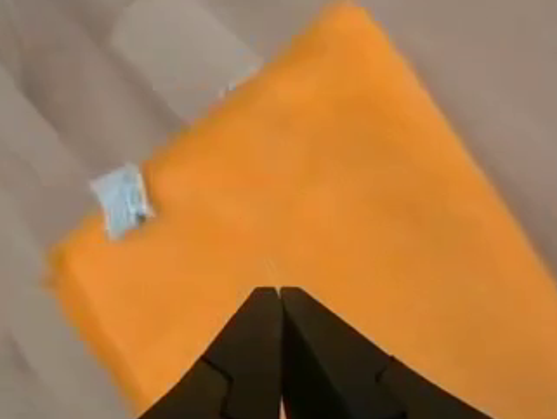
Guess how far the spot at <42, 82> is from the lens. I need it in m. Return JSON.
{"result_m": 0.273}
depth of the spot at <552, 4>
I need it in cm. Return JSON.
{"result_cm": 19.2}
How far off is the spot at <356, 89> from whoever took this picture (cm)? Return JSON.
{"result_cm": 18.4}
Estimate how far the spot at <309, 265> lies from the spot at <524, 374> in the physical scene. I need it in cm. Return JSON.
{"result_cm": 7.3}
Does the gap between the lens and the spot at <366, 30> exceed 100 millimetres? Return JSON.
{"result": true}
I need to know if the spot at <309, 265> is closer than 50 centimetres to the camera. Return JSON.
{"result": true}
